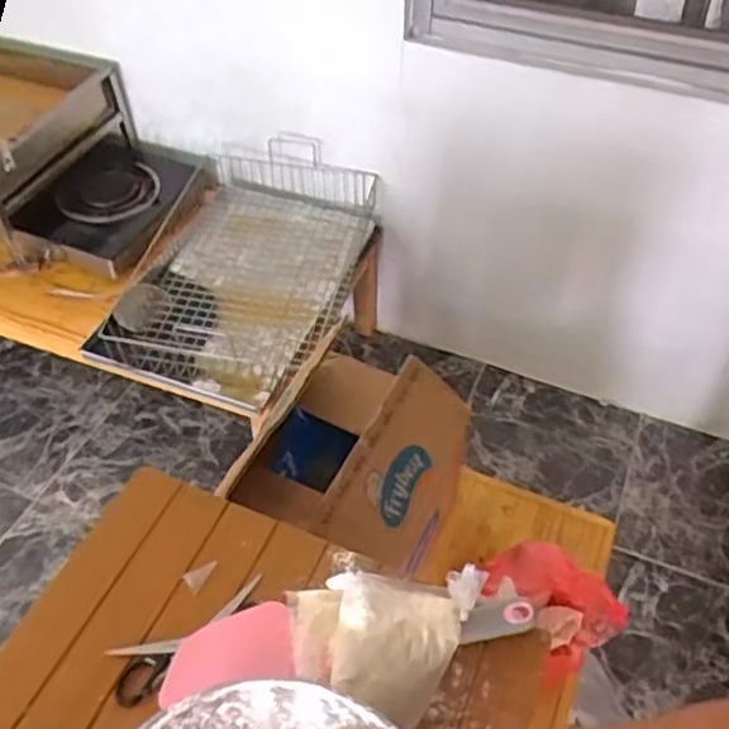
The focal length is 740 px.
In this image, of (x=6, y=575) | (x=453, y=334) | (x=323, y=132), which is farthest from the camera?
(x=453, y=334)

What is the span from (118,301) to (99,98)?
513 millimetres

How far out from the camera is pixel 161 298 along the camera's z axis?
1464 millimetres

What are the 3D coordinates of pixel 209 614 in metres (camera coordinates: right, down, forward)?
(-0.140, 0.225, 0.671)

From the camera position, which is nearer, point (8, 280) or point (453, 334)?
point (8, 280)

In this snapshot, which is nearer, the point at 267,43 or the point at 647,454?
the point at 267,43

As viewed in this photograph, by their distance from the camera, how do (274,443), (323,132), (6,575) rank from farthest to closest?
(323,132) > (6,575) > (274,443)

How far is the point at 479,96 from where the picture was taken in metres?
1.426

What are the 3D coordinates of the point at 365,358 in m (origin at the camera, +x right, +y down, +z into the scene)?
(0.002, -0.014, 1.852)

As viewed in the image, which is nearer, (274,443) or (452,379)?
(274,443)

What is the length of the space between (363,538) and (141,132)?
1198mm

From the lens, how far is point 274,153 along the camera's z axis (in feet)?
5.145

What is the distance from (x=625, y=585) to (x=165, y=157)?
4.448 ft

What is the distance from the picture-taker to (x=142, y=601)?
0.670 meters

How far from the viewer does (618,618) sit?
1.015 meters

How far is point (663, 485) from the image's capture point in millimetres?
1621

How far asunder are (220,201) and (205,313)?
0.332m

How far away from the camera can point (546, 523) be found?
47.25 inches

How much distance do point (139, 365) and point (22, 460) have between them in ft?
1.661

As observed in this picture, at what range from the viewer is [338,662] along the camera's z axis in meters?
0.583

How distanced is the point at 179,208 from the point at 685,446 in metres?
1.244

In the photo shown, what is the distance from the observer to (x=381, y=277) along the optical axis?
1673 mm

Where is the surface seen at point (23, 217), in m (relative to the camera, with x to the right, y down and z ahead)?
(-0.691, -0.299, 1.509)
